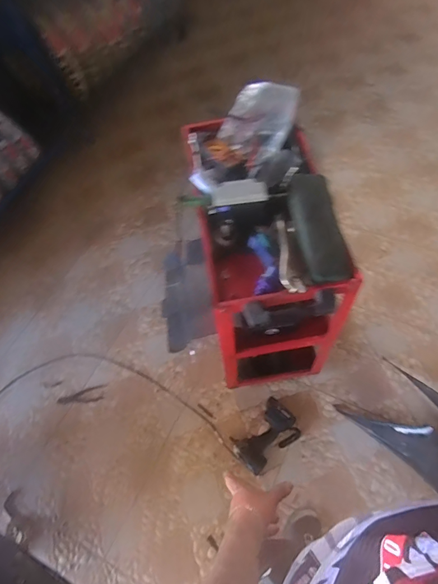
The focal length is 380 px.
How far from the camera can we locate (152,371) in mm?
1496

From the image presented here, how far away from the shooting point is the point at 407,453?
3.916 ft

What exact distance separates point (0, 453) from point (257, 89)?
1.517 meters

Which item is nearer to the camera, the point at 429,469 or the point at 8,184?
the point at 429,469

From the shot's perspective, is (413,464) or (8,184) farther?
(8,184)

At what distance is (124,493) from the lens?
1.293 m

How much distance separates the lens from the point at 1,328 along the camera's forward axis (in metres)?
1.667

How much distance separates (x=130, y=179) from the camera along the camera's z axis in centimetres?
230.5

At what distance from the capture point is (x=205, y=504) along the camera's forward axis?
49.17 inches

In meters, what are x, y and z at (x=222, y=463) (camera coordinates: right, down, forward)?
(0.013, 0.588, 1.300)

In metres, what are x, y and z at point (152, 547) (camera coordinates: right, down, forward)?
(-0.212, 0.815, 1.208)

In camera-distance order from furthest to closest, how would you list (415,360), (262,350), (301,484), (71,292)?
(71,292)
(415,360)
(301,484)
(262,350)

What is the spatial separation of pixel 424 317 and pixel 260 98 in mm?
1072

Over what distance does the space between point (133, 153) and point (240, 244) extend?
1.589 m

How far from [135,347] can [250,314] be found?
861 millimetres

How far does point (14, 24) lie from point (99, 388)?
1.747 metres

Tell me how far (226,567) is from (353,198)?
1767 millimetres

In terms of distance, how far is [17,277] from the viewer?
179.7 cm

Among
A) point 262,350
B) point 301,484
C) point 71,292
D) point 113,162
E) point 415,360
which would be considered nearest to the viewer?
point 262,350

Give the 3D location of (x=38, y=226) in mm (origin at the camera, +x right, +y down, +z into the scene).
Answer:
(-886, -324, 1860)

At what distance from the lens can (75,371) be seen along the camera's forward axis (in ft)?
4.990

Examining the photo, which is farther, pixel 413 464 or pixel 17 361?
pixel 17 361

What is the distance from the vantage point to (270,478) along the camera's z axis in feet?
4.107
